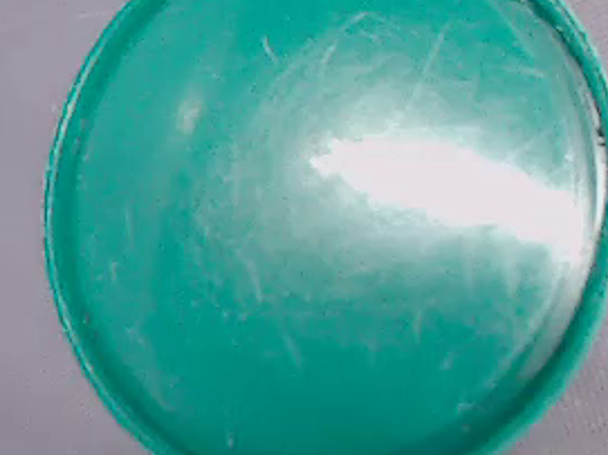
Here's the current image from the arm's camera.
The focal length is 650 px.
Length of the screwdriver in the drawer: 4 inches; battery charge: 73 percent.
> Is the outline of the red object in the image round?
Yes, but it is green.
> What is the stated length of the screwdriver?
4 inches.
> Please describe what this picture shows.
The picture shows a scuffed, round green object with a raised rim on a grey surface, with a bright reflection across it.
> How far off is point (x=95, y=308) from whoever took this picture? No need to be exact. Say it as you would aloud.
Ninety-one millimetres
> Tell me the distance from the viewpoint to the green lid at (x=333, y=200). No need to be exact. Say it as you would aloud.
Eighty millimetres
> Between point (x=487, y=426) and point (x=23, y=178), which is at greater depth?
Point (x=23, y=178)
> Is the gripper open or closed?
No gripper is visible.
